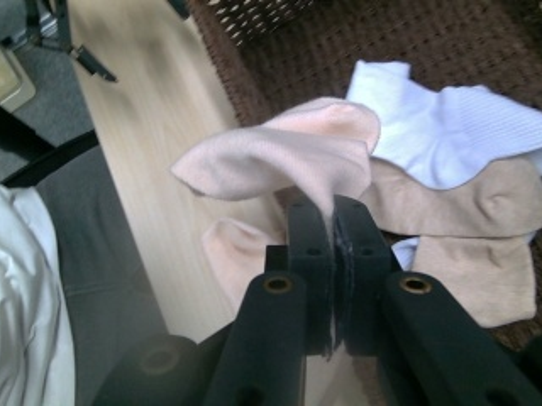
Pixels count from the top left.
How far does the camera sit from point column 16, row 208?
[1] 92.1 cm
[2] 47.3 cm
2
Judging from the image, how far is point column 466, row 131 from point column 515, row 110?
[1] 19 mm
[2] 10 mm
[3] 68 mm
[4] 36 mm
4
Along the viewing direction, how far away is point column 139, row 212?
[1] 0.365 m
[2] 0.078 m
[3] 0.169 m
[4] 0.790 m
1
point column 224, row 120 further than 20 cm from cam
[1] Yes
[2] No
1
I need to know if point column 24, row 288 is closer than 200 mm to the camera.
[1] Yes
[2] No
2
